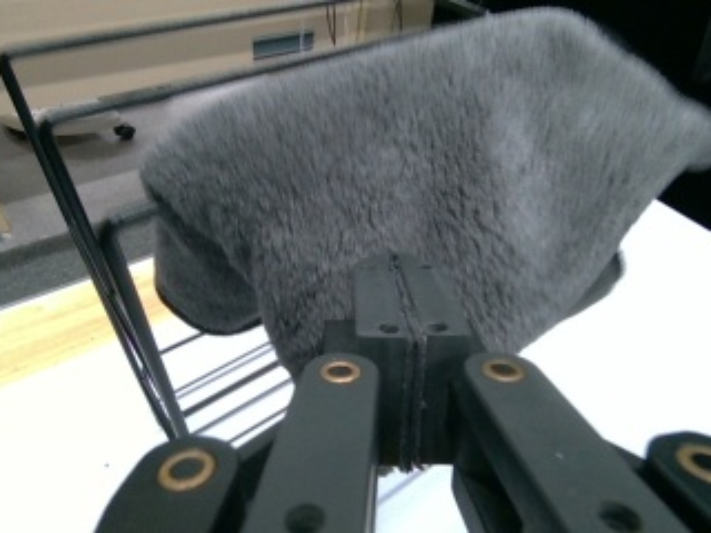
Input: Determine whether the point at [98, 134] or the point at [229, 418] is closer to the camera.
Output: point at [229, 418]
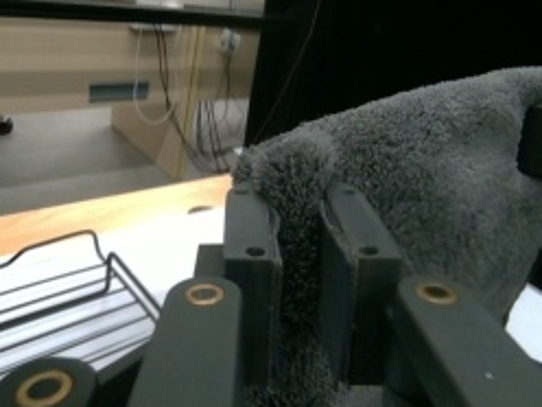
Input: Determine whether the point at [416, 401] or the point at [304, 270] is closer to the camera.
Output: point at [416, 401]
